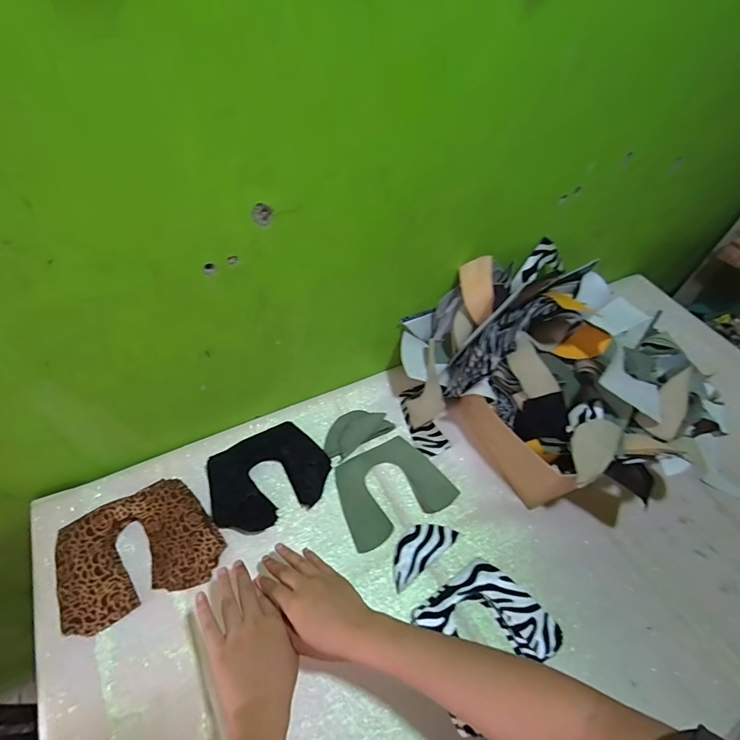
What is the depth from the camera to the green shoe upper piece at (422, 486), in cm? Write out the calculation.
Opposite edges: (356, 549), (458, 491)
True size across the line of sight ≈ 17.2 cm
Size in pixels = √((458 - 356)² + (549 - 491)²) = 117 px
Focal length ≈ 410 px
Depth = focal length · true size / size in pixels = 410 · 17.2 / 117 = 60.3 cm
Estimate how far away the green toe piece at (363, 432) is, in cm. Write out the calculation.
Opposite edges: (324, 450), (386, 414)
True size across the line of sight ≈ 11.1 cm
Size in pixels = √((386 - 324)² + (450 - 414)²) = 72 px
Depth = focal length · true size / size in pixels = 410 · 11.1 / 72 = 63.2 cm
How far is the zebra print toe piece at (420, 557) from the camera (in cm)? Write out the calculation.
Opposite edges: (396, 590), (458, 533)
True size across the line of sight ≈ 11.3 cm
Size in pixels = √((458 - 396)² + (590 - 533)²) = 84 px
Depth = focal length · true size / size in pixels = 410 · 11.3 / 84 = 55.2 cm
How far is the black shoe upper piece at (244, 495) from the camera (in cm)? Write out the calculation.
Opposite edges: (211, 516), (329, 458)
True size across the line of sight ≈ 18.5 cm
Size in pixels = √((329 - 211)² + (516 - 458)²) = 131 px
Depth = focal length · true size / size in pixels = 410 · 18.5 / 131 = 57.9 cm
